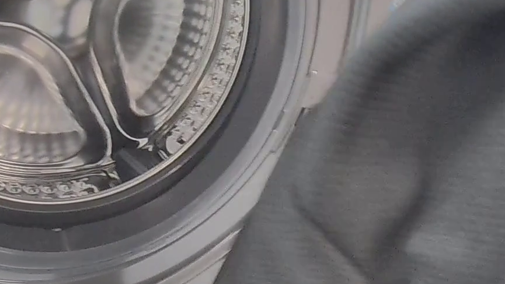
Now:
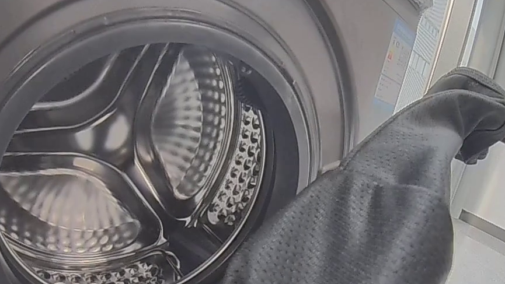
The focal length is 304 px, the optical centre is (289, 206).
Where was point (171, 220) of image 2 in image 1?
[122, 137]
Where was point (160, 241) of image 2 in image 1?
[106, 160]
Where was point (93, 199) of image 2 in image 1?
[35, 94]
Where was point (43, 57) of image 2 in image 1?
moved
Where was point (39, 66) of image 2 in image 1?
moved
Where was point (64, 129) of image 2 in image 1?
out of view
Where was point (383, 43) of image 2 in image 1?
out of view
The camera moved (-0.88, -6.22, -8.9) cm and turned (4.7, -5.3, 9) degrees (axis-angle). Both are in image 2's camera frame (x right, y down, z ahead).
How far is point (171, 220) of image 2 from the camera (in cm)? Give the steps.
Match in image 1: (122, 137)
Lens distortion: too large to triangulate
Depth ≈ 59.0 cm
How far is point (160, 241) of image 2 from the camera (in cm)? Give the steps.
Match in image 1: (106, 160)
Lens distortion: too large to triangulate
Depth ≈ 59.2 cm
